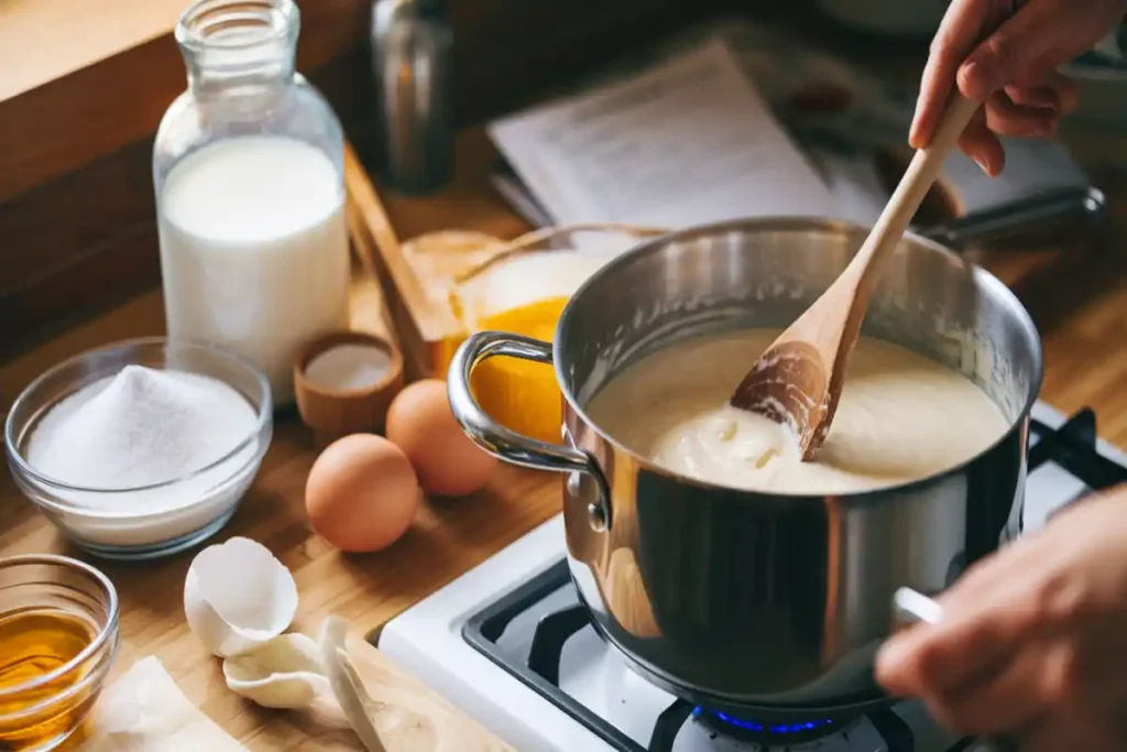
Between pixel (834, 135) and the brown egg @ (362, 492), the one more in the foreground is the brown egg @ (362, 492).
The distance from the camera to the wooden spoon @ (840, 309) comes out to 87.7 centimeters.
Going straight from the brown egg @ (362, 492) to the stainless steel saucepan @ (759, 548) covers 22.6 centimeters.
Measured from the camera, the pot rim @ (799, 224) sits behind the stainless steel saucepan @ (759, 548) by 15.4 centimeters.
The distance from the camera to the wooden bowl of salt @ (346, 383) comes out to 102.3 centimeters.
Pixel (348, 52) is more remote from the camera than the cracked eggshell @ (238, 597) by 27.7 centimeters.
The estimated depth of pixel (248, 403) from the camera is 99.6 centimeters.
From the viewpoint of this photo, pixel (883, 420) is 90.8 centimeters away.
